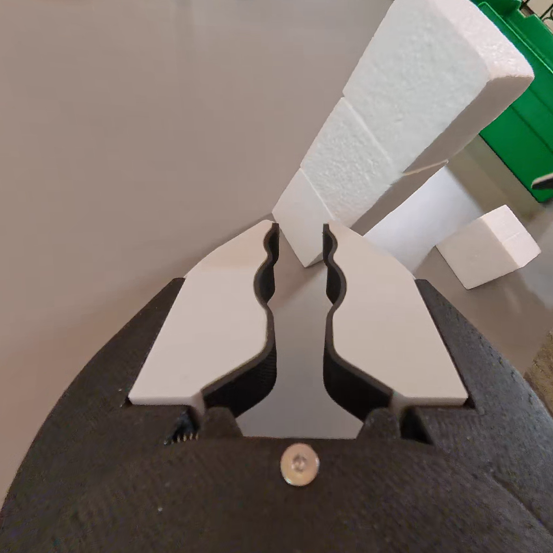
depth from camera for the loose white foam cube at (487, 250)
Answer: 0.237 meters
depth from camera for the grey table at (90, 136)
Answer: 0.198 meters
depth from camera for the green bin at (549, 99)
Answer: 0.325 meters
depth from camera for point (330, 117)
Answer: 0.149 meters
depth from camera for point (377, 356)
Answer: 0.071 meters
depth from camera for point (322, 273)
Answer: 0.219 meters
